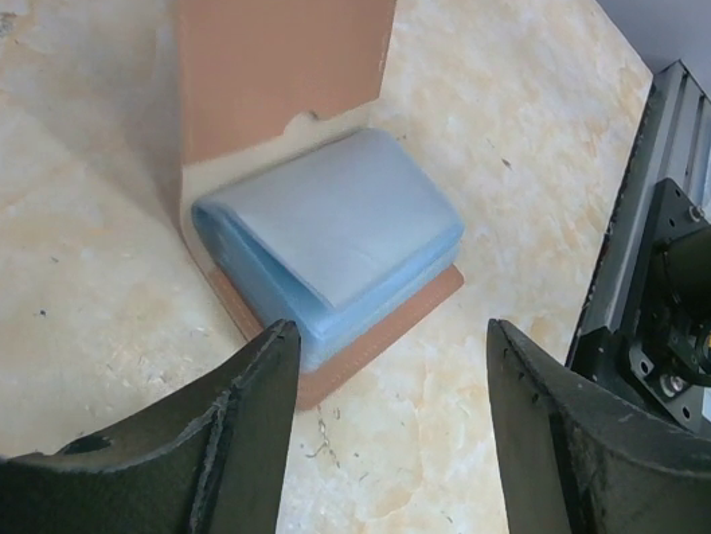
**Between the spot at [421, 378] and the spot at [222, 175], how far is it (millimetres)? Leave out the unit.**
113

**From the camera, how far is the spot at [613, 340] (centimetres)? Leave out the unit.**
32.2

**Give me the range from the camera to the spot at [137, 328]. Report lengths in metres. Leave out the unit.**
0.184

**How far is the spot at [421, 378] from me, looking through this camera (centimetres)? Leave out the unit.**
23.9

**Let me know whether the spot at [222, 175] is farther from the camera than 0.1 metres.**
yep

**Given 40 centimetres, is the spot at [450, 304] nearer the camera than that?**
yep

